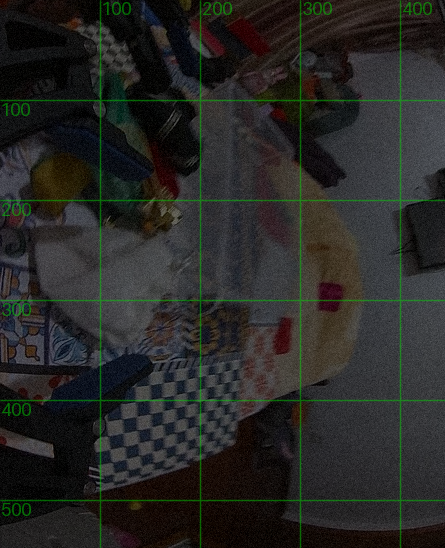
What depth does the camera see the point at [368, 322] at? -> Roughly 128.5 cm from the viewpoint.
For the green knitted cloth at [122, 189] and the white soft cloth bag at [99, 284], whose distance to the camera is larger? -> the green knitted cloth
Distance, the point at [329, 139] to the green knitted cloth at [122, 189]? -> Looks like 193.1 cm.
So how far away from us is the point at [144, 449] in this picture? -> Depth: 18.3 cm.
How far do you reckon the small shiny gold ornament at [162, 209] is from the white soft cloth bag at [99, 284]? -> I'd say 7.5 cm.
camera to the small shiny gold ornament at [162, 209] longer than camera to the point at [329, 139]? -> nope
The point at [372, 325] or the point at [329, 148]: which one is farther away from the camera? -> My answer is the point at [329, 148].
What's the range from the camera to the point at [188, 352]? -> About 24.2 cm.
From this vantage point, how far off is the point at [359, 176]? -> 140.1 cm or so.
